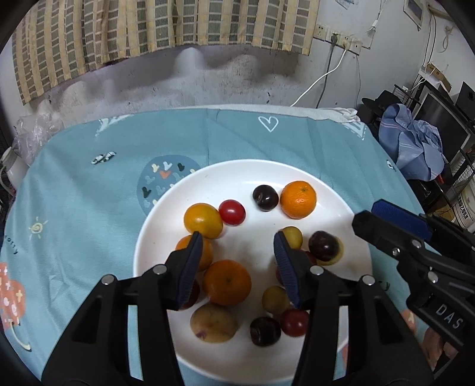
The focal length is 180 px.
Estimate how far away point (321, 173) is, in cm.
26.4
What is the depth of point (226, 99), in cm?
82.8
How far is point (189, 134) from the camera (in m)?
0.298
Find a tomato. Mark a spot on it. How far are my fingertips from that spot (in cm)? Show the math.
Where the fingertips would meet: pixel (237, 236), depth ~ 13.1 cm
Tomato: pixel (232, 211), depth ~ 19.4 cm
Forward = object depth - fingertip depth = 19.4 - 13.1 = 6.3 cm
Right of the fingertips ~ -0.5 cm
Down from the fingertips ~ -1.0 cm
Total distance = sqrt(forward**2 + right**2 + down**2) = sqrt(6.3**2 + (-0.5)**2 + (-1.0)**2) = 6.4 cm
